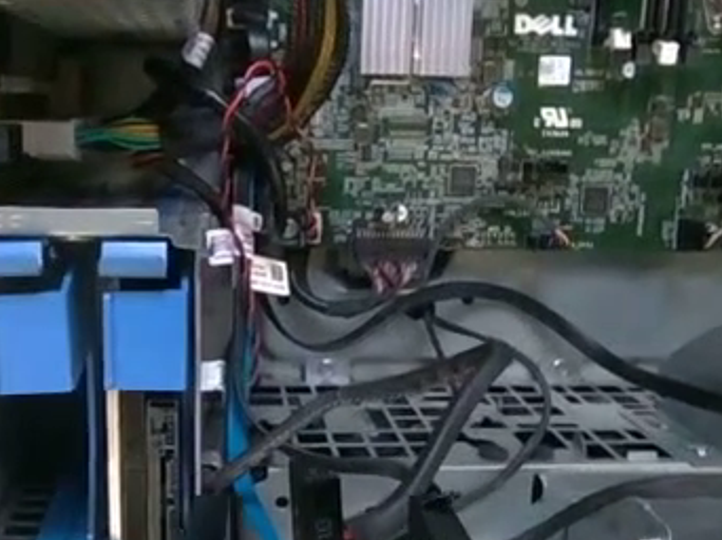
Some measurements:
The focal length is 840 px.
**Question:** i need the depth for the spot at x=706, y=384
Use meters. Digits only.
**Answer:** 0.327

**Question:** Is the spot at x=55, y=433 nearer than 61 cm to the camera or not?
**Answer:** Yes

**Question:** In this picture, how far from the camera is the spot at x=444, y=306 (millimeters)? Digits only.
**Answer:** 381

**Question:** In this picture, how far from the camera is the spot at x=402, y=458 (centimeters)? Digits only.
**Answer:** 29.9

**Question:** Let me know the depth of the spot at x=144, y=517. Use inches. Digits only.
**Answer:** 8.8

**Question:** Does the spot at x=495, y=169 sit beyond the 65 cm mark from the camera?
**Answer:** No

